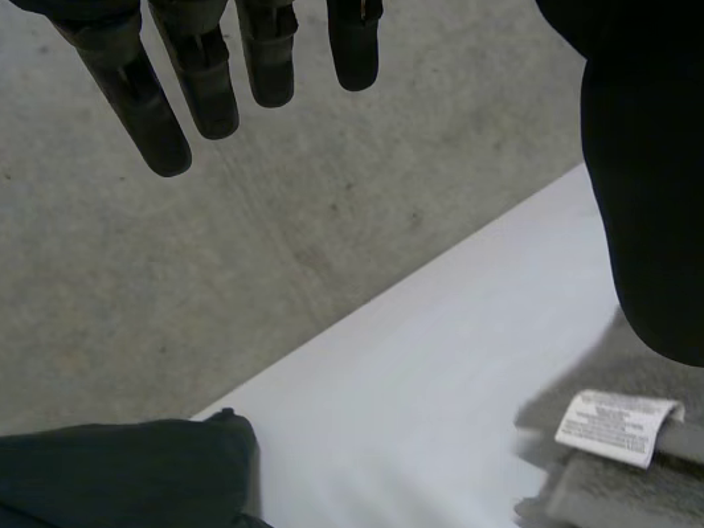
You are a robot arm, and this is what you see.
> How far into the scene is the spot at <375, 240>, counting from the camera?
I'd estimate 80.8 cm.
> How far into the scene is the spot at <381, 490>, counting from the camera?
I'd estimate 34.4 cm.
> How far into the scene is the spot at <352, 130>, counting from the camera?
I'd estimate 79.1 cm.
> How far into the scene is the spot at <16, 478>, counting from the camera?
I'd estimate 32.6 cm.
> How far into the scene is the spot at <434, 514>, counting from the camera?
I'd estimate 29.9 cm.
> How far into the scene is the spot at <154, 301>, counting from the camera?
I'd estimate 69.6 cm.
